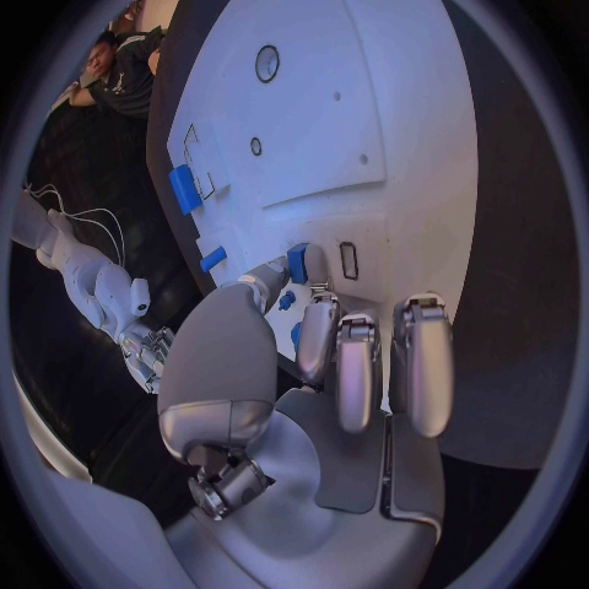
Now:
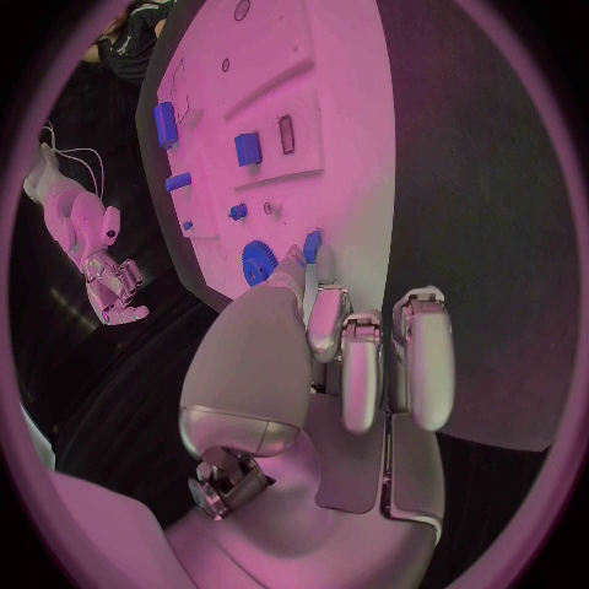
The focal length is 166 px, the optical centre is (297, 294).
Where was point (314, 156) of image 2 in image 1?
[379, 289]
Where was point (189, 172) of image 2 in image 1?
[222, 246]
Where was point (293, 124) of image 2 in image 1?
[358, 254]
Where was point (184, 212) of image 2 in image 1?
[219, 276]
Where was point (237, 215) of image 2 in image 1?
[286, 305]
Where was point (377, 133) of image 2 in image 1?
[445, 277]
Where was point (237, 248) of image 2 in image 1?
[283, 322]
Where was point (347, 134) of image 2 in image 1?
[415, 272]
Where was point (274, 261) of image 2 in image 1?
hidden
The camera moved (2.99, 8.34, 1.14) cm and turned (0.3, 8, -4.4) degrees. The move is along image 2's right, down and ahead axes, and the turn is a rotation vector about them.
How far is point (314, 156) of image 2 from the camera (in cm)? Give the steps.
In image 1: (379, 289)
Lens distortion: too large to triangulate
Depth by eye ≈ 10.6 cm
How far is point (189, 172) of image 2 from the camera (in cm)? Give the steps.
In image 1: (222, 246)
Lens distortion: too large to triangulate
Depth by eye ≈ 19.3 cm
